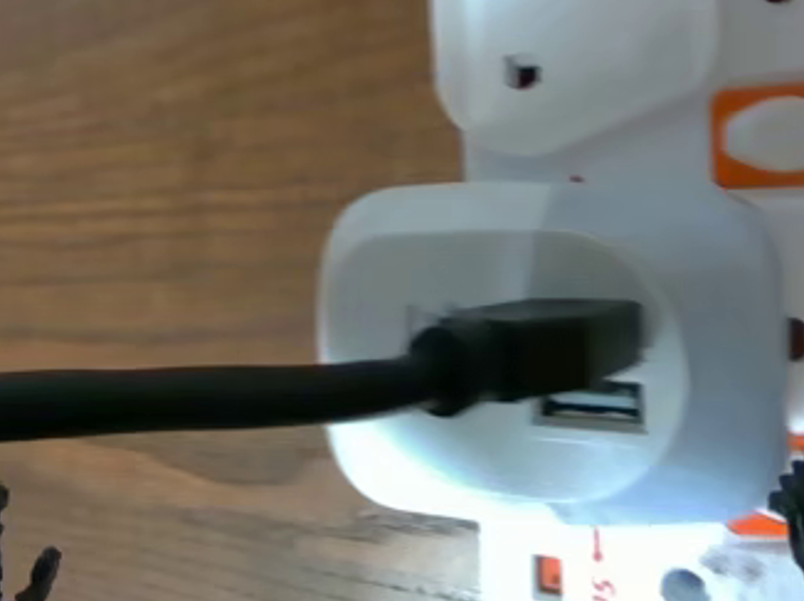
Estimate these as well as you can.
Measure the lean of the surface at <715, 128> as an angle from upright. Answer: ~81 deg.
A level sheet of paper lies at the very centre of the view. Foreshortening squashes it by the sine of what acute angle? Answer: ~62 deg.
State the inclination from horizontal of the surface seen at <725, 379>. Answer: ~33 deg.
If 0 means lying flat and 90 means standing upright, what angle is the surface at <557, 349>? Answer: ~71 deg.
